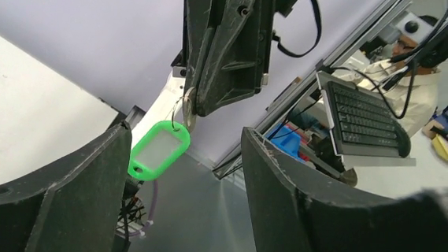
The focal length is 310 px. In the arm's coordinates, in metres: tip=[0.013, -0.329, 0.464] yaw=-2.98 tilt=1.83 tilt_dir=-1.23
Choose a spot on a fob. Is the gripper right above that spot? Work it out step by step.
Fob: at (158, 150)
Going straight down, the gripper lands: below the image
Offset right in the image ≈ 0.003 m
Offset up in the image ≈ 0.018 m
Image right, in the arm's axes = (cos(yaw), sin(yaw)) = (cos(-2.98), sin(-2.98)) = (-0.987, -0.161)
Image up, in the arm's axes = (-sin(yaw), cos(yaw)) = (0.161, -0.987)
Move = offset right × image right + offset up × image up = 0.003 × (-0.987, -0.161) + 0.018 × (0.161, -0.987) = (0.000, -0.018) m
New position = tip + move = (0.013, -0.329) + (0.000, -0.018) = (0.013, -0.347) m
Length of the move = √(0.000² + (-0.018)²) = 0.018 m
Lined up (within 0.02 m)? 0.018 < 0.02, so yes
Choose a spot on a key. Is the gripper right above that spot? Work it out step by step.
Key: at (190, 110)
Going straight down, the gripper lands: below the image
Offset right in the image ≈ 0.005 m
Offset up in the image ≈ 0.027 m
Image right, in the arm's axes = (cos(yaw), sin(yaw)) = (cos(-2.98), sin(-2.98)) = (-0.987, -0.161)
Image up, in the arm's axes = (-sin(yaw), cos(yaw)) = (0.161, -0.987)
Move = offset right × image right + offset up × image up = 0.005 × (-0.987, -0.161) + 0.027 × (0.161, -0.987) = (-0.001, -0.027) m
New position = tip + move = (0.013, -0.329) + (-0.001, -0.027) = (0.012, -0.356) m
Length of the move = √((-0.001)² + (-0.027)²) = 0.027 m
Lined up (within 0.02 m)? 0.027 ≥ 0.02, so no
